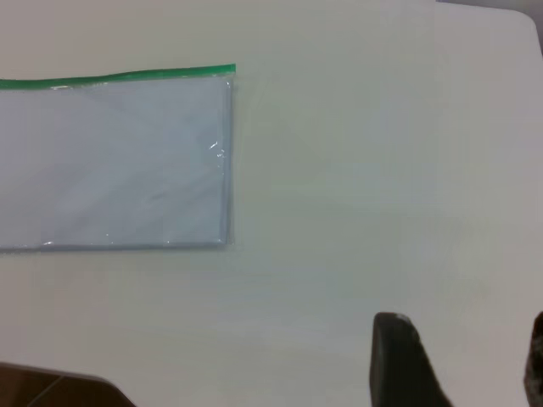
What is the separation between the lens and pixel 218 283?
497mm

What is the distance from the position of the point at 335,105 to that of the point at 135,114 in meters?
0.234

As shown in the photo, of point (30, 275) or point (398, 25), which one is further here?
point (398, 25)

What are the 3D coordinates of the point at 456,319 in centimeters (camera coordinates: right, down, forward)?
(17.4, 10.3, 47.9)

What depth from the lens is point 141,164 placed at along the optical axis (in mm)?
565

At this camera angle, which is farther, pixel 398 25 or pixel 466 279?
pixel 398 25

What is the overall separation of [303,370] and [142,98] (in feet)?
1.189

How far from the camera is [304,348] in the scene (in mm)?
466

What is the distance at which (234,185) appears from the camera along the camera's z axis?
55.2 cm

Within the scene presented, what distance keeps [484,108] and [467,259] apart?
202mm

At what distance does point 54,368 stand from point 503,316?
1.332 ft

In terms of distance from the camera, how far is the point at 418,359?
0.102m

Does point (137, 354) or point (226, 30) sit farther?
point (226, 30)

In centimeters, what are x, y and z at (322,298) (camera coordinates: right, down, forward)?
(5.3, 8.6, 48.9)

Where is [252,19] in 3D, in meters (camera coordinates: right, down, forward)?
(-0.019, -0.249, 0.684)

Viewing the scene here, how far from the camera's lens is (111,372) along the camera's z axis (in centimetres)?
45.5

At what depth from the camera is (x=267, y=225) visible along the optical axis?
20.74 inches

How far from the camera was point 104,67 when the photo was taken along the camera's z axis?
63.9 centimetres

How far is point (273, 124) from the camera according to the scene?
1.950 feet

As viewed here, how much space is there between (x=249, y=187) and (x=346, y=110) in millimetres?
154

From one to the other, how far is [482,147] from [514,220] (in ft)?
0.312
